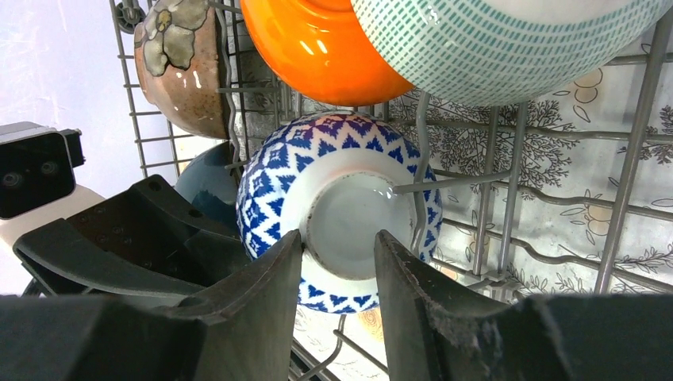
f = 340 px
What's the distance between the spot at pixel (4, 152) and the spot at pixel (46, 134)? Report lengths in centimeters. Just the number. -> 2.1
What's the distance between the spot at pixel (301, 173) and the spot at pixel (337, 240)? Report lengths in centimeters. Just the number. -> 3.4
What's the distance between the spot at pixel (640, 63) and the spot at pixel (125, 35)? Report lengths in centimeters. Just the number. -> 47.3
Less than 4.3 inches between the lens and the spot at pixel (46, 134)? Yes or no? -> no
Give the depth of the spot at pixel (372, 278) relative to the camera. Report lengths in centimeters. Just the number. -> 15.9
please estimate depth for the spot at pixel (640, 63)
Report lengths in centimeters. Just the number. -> 13.2
